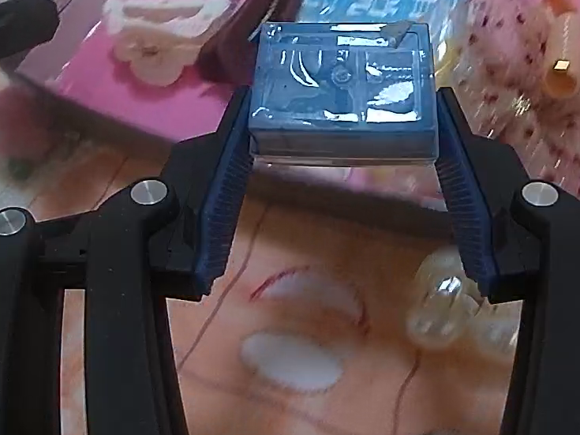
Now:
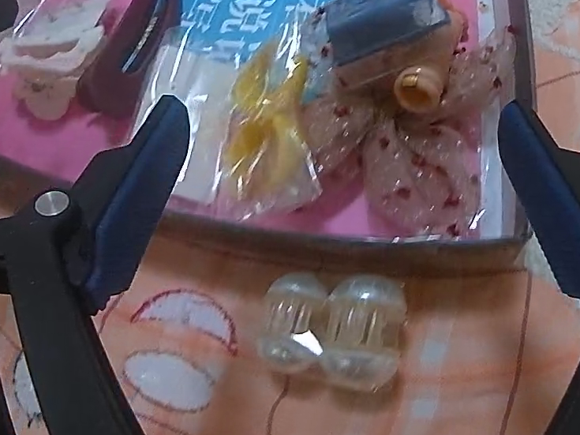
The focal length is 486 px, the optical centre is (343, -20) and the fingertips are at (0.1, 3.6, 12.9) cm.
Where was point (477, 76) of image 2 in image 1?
out of view
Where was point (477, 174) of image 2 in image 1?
out of view
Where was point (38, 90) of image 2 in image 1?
[150, 54]
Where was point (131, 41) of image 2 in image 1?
[258, 13]
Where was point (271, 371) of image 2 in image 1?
[409, 347]
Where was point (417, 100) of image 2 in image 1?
[565, 88]
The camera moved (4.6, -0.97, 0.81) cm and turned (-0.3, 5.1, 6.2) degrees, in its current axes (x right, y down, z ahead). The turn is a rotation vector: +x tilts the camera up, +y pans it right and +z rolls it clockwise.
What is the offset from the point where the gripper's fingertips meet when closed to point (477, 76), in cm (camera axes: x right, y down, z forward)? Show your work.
In image 1: out of view, so can't triangulate
Depth ≈ 17.6 cm
Right of the camera ≈ 5.0 cm
Down from the camera ≈ 3.6 cm
Offset = (right, down, depth) - fingertips = (5.0, 3.6, 17.6) - (0.1, 3.6, 12.9) = (4.9, 0.0, 4.7) cm
Between the fingers? no
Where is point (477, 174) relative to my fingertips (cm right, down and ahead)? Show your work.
In image 1: out of view, so can't triangulate
Depth ≈ 15.1 cm
Right of the camera ≈ 4.6 cm
Down from the camera ≈ 6.6 cm
Offset = (right, down, depth) - fingertips = (4.6, 6.6, 15.1) - (0.1, 3.6, 12.9) = (4.5, 3.0, 2.2) cm
Between the fingers? no
